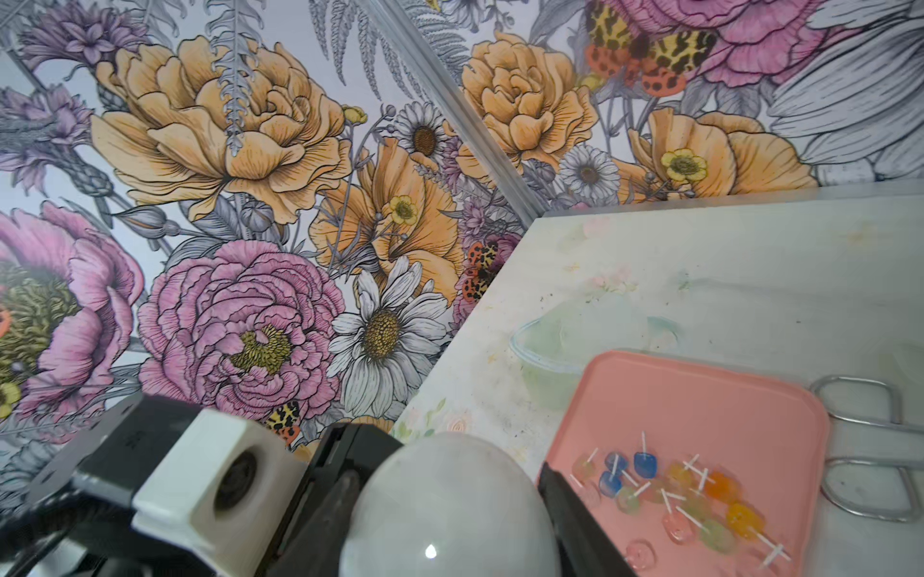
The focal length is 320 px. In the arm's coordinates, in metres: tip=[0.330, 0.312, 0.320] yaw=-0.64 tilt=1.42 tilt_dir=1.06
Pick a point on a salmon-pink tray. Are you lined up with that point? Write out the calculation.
Salmon-pink tray: at (752, 421)
Going straight down, the gripper lands at: (455, 485)
Error right in the image ≈ 0.093 m
Error up in the image ≈ 0.130 m
Image right, in the arm's axes = (cos(yaw), sin(yaw)) = (cos(-0.64), sin(-0.64)) = (0.802, -0.597)
Image up, in the arm's axes = (-sin(yaw), cos(yaw)) = (0.597, 0.802)
Move = error right · image right + error up · image up = 0.093 · (0.802, -0.597) + 0.130 · (0.597, 0.802) = (0.152, 0.049) m
Target = tip + move = (0.330, 0.312) + (0.152, 0.049) = (0.482, 0.361) m
Length of the move = √(0.152² + 0.049²) = 0.160 m
Lined up (within 0.02 m)? 0.160 ≥ 0.02, so no
